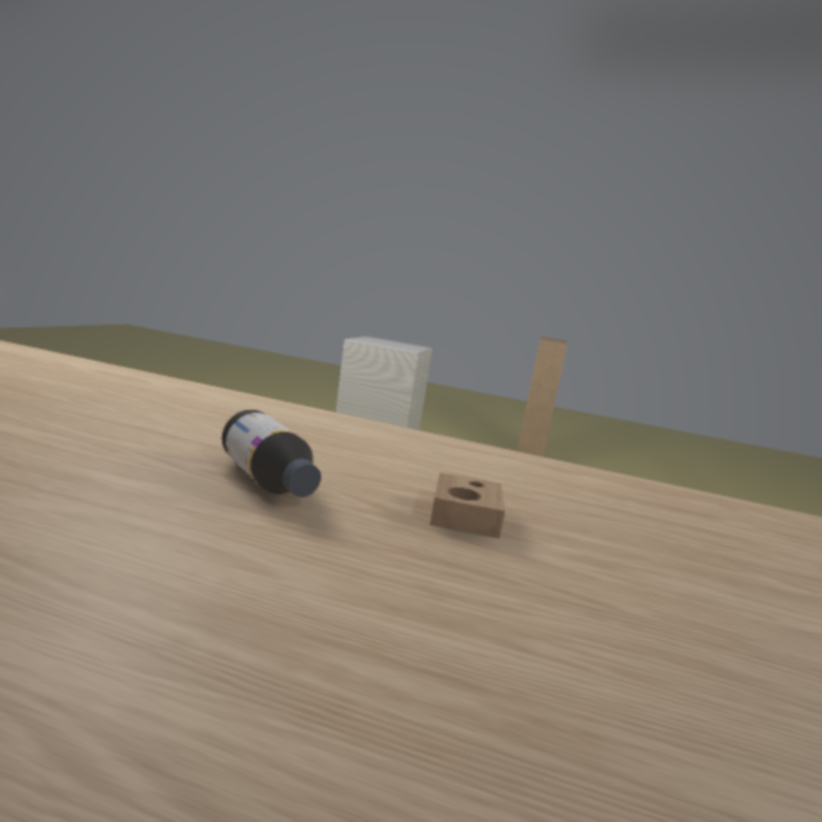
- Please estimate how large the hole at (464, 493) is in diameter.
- 3 centimetres
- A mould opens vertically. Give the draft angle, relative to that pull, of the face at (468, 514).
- 0 deg
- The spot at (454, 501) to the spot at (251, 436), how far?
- 19 centimetres
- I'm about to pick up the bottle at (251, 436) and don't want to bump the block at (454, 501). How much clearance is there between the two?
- 10 centimetres
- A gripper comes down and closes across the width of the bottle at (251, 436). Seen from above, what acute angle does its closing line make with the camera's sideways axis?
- 40 deg
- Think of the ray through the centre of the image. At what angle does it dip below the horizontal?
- 13 deg
